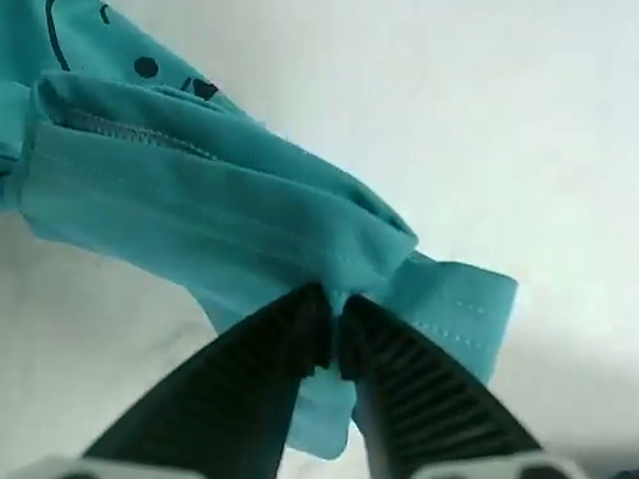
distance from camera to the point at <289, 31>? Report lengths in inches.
Approx. 11.0 inches
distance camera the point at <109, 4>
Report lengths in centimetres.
Approx. 26.7 centimetres
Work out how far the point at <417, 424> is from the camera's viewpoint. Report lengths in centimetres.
Approx. 9.1 centimetres
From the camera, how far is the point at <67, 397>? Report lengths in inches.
Approx. 10.4 inches
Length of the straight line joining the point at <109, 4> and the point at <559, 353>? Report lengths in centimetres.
Approx. 28.1 centimetres
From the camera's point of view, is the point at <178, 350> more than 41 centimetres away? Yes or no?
No
